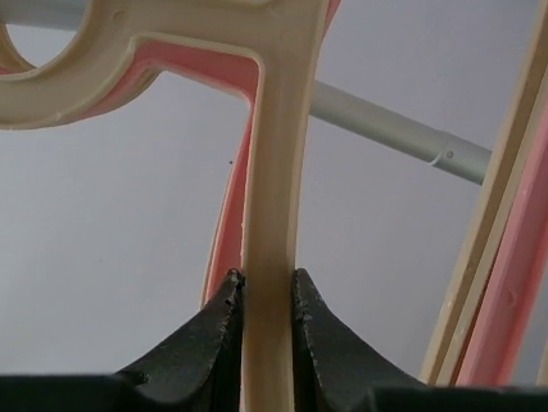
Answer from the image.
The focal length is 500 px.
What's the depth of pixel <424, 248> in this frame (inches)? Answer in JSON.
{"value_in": 27.9}
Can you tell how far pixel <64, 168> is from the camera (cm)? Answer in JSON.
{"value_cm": 69.1}
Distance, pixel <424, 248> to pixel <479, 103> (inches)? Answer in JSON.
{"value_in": 8.3}
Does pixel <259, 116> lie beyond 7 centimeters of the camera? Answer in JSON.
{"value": true}
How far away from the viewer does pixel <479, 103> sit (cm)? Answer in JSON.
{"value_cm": 66.3}
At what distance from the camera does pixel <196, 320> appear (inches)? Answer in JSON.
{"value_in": 4.0}
